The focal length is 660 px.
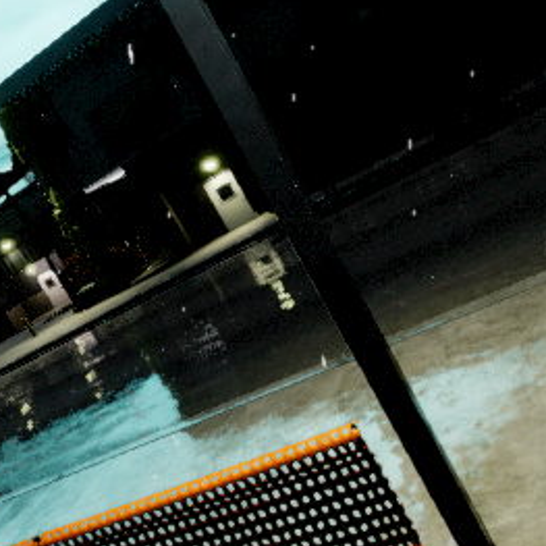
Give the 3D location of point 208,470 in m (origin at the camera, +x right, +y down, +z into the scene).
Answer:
(-0.80, 2.37, 7.74)

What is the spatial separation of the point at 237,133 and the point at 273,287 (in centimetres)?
1271

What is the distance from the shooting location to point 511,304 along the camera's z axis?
8070 millimetres

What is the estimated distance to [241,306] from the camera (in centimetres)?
1626

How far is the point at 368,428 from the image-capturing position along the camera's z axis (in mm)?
6869

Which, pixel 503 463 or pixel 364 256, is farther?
pixel 364 256

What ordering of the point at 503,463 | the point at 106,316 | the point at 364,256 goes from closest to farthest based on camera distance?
1. the point at 503,463
2. the point at 364,256
3. the point at 106,316

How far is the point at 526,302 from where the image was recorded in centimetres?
794

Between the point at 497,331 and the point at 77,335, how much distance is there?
21.8m

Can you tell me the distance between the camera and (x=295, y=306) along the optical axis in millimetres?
13751

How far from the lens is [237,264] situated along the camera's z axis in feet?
73.3

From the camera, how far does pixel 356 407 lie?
7.45m

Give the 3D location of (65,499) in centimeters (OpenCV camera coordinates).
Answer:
(-304, 332, 911)

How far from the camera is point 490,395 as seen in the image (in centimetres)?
639

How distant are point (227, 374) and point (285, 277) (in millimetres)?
5409

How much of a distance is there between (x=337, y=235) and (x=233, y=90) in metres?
14.7

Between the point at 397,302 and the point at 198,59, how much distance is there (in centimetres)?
778

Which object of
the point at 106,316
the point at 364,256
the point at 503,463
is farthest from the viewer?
the point at 106,316

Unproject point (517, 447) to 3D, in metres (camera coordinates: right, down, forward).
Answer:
(1.86, 1.39, 5.46)

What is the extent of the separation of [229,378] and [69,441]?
12.9 ft

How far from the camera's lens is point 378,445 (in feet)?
21.2
